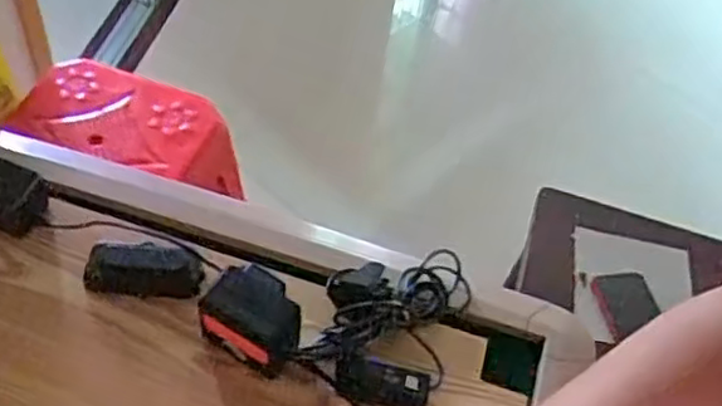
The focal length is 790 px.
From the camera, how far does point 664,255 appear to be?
1173 millimetres

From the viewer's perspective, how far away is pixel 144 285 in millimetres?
696

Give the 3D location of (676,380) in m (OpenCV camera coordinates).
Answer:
(0.159, 0.092, 0.432)

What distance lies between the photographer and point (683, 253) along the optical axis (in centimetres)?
117.4

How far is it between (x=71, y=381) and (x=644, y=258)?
828mm

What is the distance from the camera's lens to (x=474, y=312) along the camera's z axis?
727mm

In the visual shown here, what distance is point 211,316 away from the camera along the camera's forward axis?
0.632 metres

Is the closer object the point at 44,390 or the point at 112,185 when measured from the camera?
the point at 44,390

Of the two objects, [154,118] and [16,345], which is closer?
[16,345]

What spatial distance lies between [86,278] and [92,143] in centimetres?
37.7

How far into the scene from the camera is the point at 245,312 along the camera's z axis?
63.1 cm

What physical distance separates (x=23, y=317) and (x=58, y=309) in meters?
0.032

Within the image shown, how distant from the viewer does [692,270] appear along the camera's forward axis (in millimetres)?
1165

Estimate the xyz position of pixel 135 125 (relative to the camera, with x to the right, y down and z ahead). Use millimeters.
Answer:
(-307, -106, 1037)

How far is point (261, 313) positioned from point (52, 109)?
1.911 ft

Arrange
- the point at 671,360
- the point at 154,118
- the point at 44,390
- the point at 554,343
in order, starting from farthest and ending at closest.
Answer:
the point at 154,118 > the point at 554,343 > the point at 44,390 > the point at 671,360

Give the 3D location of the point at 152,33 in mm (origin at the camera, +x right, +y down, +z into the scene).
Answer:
(-594, -485, 2188)

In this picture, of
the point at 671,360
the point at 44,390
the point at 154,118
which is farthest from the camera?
the point at 154,118

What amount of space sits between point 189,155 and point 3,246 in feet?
1.223

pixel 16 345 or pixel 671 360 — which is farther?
pixel 16 345

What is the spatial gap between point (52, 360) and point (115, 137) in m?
0.445

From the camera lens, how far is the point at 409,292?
2.312 ft

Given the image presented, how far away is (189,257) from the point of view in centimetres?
69.5
